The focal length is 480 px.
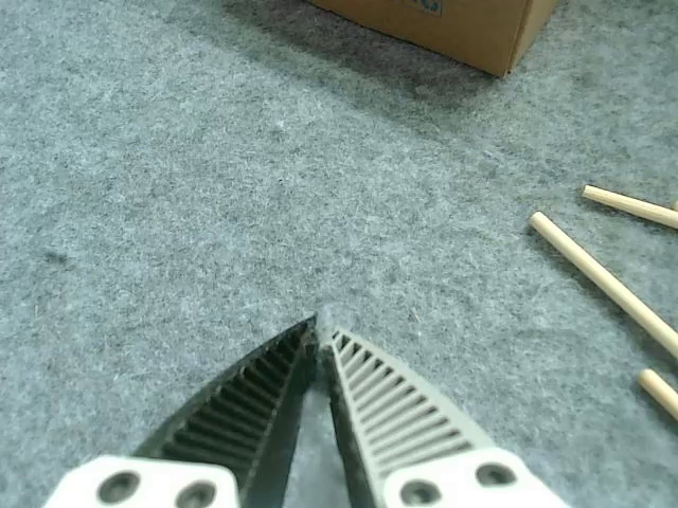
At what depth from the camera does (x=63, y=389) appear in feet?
0.561

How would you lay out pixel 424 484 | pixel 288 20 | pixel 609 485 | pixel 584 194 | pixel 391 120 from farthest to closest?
pixel 288 20 > pixel 391 120 > pixel 584 194 > pixel 609 485 > pixel 424 484

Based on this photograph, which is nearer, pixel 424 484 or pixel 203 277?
pixel 424 484

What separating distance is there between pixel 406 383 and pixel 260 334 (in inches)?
3.11

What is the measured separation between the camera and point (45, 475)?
0.160m

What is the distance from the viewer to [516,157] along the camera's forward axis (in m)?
0.191

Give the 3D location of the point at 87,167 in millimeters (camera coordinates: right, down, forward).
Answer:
(-110, -37, 209)

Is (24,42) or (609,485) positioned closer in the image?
(609,485)

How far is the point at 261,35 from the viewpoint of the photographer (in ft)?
0.761

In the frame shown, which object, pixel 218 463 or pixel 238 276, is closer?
pixel 218 463

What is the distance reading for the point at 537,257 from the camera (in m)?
0.173

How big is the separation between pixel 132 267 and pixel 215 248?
0.109 ft

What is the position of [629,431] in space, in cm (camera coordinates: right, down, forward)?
(9.0, 5.5, 14.8)

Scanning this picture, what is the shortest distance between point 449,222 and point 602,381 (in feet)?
0.241

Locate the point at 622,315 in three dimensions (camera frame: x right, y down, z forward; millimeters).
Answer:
(96, 21, 163)

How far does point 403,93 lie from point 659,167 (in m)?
0.105

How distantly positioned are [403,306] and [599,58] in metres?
0.141

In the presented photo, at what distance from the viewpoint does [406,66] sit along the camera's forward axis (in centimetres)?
21.5

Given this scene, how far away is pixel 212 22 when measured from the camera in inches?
9.39

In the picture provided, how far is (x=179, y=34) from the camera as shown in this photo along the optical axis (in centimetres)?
23.8

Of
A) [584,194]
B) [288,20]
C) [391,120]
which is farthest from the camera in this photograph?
[288,20]

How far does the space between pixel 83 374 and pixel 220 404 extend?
0.333 feet

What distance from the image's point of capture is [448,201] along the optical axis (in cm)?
18.6
